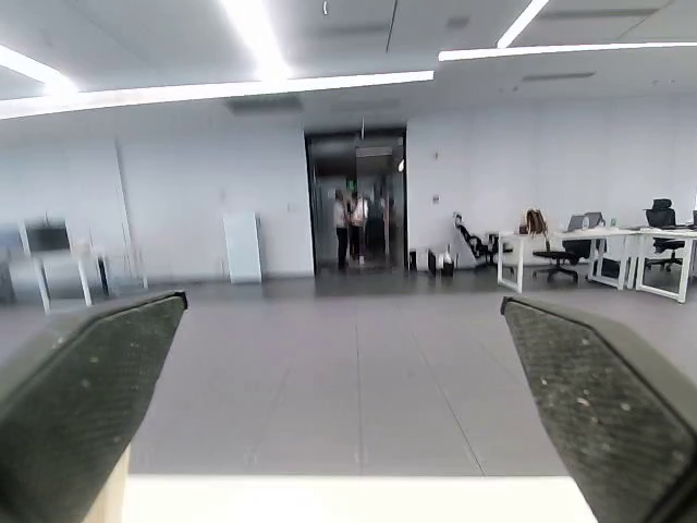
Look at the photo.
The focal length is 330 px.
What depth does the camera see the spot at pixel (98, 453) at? Around 61 mm
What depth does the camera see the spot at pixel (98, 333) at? Around 63 mm
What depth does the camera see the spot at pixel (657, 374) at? Around 52 mm
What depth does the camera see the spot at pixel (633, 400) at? Around 52 mm
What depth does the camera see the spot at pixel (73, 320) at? Around 61 mm
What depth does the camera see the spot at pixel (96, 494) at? Around 60 mm
